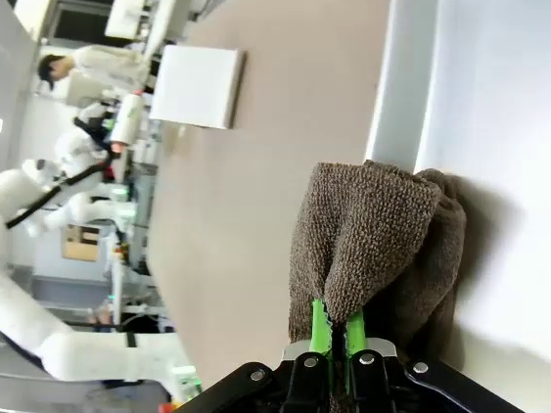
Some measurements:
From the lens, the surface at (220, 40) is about 0.541 m away.
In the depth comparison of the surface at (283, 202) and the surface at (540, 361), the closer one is the surface at (540, 361).
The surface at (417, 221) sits 0.113 m from the camera.
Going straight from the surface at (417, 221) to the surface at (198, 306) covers 0.413 m.
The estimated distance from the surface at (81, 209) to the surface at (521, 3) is 2.230 m.
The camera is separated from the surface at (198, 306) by 0.472 m.
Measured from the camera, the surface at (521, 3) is 0.126 m away.
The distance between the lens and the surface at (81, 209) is 1.941 m.
